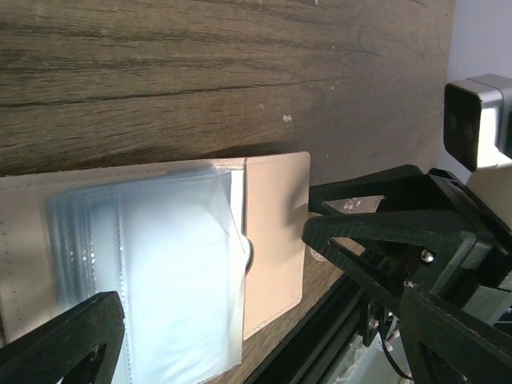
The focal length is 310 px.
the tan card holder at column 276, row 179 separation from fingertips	9.0 cm
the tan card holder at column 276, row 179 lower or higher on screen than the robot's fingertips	higher
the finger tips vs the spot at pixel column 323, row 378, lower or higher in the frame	higher
